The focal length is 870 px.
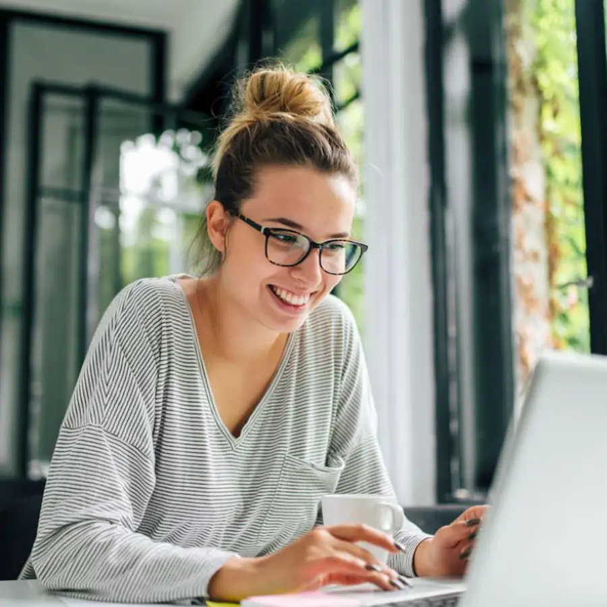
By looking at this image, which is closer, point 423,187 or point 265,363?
point 265,363

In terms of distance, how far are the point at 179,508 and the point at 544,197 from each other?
156cm

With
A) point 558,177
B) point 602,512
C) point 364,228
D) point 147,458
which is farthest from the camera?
point 364,228

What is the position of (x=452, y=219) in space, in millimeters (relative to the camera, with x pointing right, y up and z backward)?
(465, 262, -2701)

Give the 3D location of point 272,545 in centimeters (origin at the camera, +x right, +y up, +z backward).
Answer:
(-5, -38, -136)

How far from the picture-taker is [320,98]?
1.52 metres

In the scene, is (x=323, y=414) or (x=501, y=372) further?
(x=501, y=372)

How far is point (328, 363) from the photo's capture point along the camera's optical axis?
145 centimetres

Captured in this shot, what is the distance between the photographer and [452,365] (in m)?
2.64

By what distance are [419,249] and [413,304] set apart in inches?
6.8

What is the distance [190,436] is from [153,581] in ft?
1.08

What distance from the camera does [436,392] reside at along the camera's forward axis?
2678mm

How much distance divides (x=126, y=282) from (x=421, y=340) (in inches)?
95.6

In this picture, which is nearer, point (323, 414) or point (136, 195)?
point (323, 414)

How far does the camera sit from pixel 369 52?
9.34 feet

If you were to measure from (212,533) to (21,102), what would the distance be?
4.28 m

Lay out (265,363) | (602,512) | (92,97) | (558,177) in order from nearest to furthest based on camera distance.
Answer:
(602,512) → (265,363) → (558,177) → (92,97)

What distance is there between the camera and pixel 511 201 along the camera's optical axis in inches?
99.7

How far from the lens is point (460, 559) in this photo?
1121mm

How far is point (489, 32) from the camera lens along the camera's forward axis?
104 inches

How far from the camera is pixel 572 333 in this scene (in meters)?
2.25

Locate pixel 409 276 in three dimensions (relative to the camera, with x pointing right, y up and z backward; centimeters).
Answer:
(33, 8, -273)

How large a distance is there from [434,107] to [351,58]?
0.44 m
